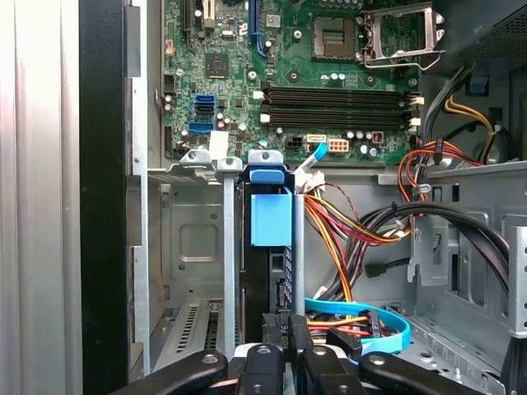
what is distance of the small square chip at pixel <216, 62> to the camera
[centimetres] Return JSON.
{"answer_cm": 29.7}
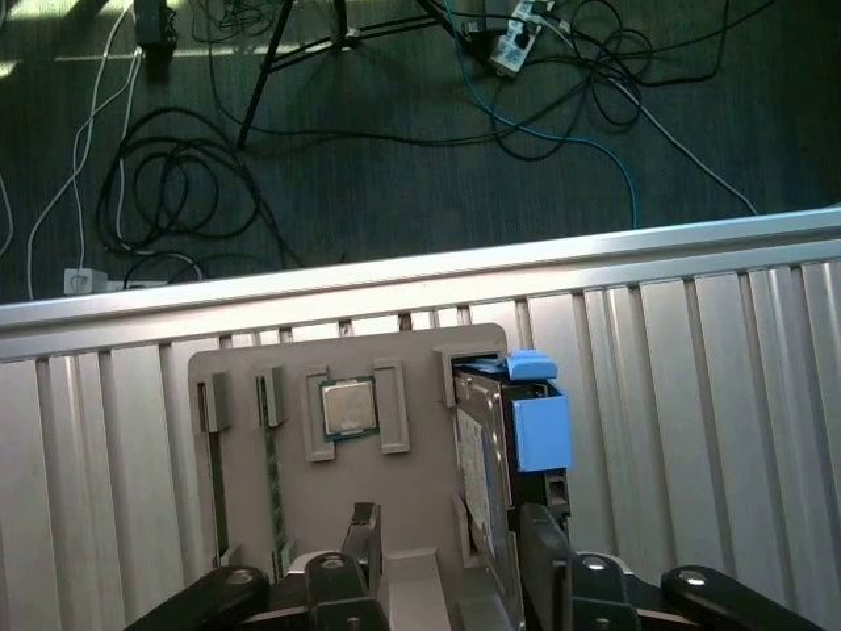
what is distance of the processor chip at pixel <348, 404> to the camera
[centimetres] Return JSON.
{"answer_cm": 32.8}
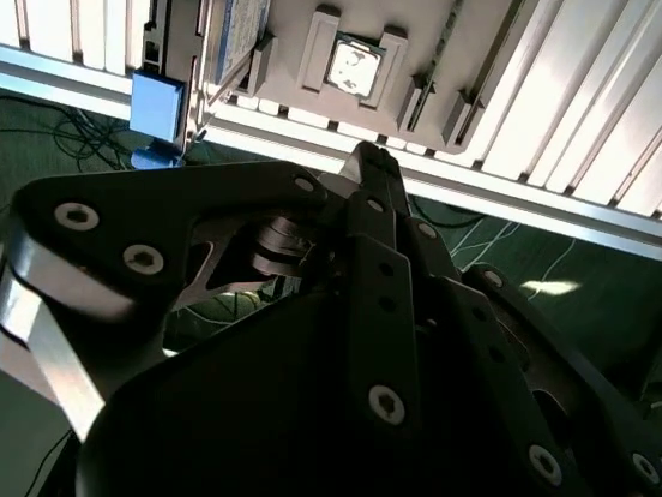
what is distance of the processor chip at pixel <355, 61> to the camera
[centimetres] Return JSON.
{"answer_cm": 32.5}
